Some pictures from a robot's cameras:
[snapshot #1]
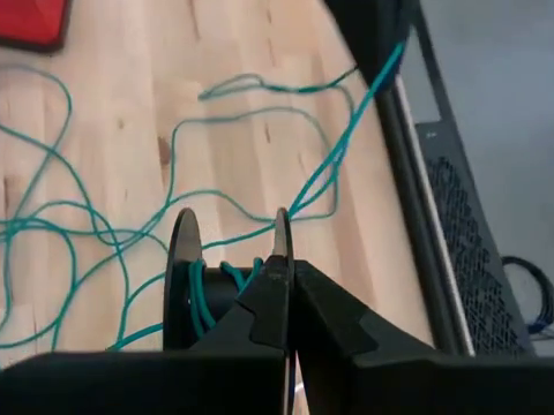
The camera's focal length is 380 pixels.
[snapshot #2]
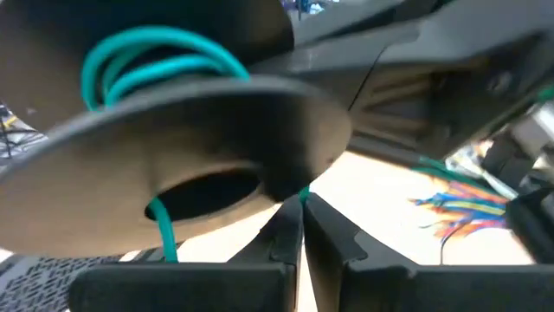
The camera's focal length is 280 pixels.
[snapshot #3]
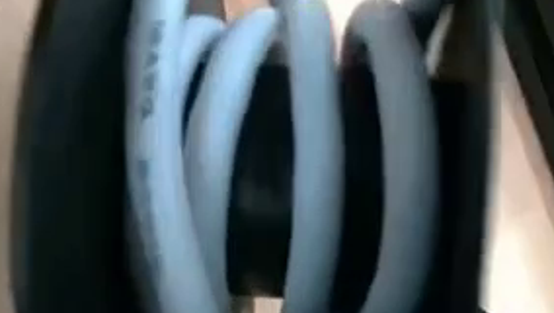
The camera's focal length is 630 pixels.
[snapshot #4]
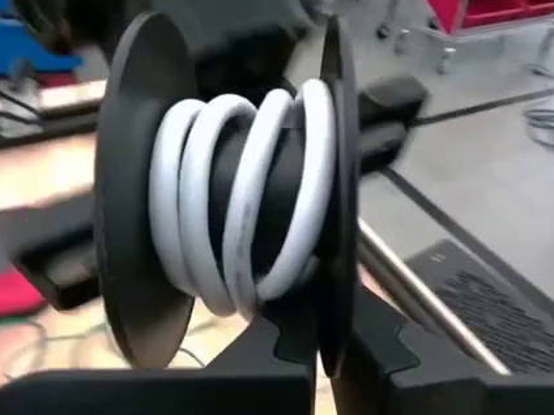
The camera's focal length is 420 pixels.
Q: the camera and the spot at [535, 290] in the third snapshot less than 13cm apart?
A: Nope
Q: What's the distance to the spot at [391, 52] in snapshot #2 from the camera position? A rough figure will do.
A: About 8cm
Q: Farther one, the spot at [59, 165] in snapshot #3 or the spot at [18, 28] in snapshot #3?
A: The spot at [18, 28] in snapshot #3
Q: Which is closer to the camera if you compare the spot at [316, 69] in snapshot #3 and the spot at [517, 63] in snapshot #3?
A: The spot at [316, 69] in snapshot #3
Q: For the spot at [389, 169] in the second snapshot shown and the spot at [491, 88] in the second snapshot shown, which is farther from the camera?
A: The spot at [389, 169] in the second snapshot shown
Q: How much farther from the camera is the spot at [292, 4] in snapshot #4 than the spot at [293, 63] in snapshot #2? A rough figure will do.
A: 6cm
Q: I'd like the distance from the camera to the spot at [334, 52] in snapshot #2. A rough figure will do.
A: About 8cm
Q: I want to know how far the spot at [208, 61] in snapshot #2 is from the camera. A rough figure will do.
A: About 6cm
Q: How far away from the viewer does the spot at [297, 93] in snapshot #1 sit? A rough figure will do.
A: About 37cm
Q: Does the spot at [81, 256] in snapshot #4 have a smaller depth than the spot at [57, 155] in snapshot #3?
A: Nope
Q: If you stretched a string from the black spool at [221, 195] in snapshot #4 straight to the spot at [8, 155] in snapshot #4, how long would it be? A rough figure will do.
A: About 62cm
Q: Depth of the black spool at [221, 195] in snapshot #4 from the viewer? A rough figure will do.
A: About 9cm
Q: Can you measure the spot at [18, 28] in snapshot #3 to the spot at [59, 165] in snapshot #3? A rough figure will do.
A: About 4cm
